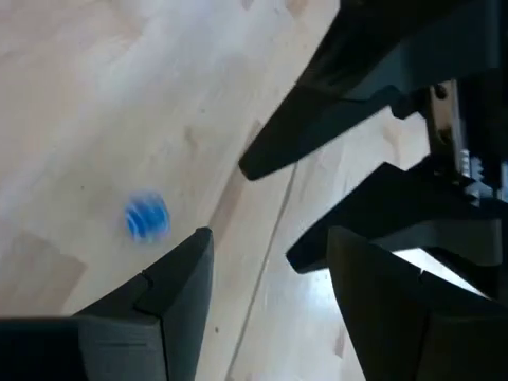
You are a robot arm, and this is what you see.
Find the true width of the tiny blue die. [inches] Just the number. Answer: 0.8
